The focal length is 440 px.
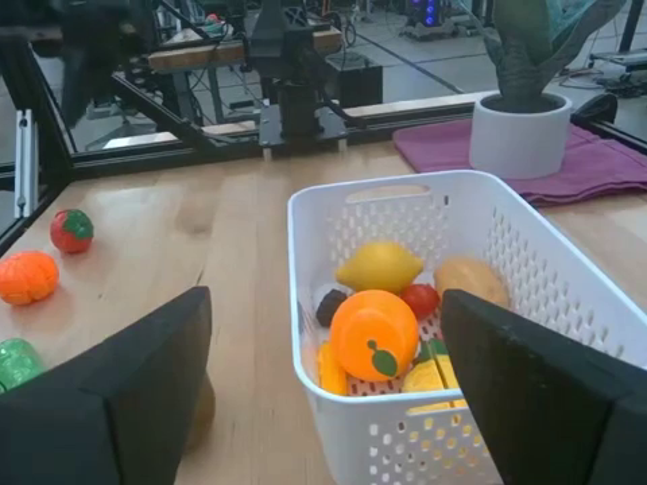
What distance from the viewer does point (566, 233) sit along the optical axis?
15.99 inches

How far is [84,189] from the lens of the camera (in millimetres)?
580

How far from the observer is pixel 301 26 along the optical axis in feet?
1.860

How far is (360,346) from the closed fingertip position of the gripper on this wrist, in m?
0.158

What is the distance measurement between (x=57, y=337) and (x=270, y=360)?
17.7cm

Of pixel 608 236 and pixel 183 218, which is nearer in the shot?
pixel 608 236

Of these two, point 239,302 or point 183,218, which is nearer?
point 239,302

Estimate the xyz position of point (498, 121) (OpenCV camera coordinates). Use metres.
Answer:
(0.183, -0.127, 0.476)

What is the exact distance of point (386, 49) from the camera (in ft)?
14.152

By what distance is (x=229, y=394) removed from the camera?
27.8 cm

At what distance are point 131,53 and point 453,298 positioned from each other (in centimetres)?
35.9

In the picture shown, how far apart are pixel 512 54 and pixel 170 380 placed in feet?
1.578

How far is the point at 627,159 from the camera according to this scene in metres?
0.483

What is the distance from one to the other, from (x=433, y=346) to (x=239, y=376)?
126 mm

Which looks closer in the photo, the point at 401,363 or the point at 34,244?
the point at 401,363

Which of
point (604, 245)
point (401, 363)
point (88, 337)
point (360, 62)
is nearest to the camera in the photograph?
point (401, 363)

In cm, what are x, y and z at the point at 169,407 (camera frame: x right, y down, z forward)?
(-2.8, 3.0, 7.8)

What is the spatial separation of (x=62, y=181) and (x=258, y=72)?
316 mm

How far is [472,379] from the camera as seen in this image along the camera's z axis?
10.2 centimetres

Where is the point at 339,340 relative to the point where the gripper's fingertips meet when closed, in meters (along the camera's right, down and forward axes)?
(0.007, 0.041, 0.159)

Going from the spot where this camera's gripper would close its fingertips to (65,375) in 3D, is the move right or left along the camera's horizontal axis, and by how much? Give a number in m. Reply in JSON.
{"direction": "left", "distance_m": 0.040}

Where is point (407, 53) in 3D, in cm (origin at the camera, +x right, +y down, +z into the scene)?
(80.7, -183.5, 430.5)

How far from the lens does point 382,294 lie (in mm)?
278

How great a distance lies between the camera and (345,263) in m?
0.343

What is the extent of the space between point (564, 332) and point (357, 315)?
111mm

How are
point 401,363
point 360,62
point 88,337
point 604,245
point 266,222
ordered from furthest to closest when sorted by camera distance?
1. point 360,62
2. point 266,222
3. point 604,245
4. point 88,337
5. point 401,363

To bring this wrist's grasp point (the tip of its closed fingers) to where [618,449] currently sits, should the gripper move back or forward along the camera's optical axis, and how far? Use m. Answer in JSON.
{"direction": "back", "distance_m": 0.048}
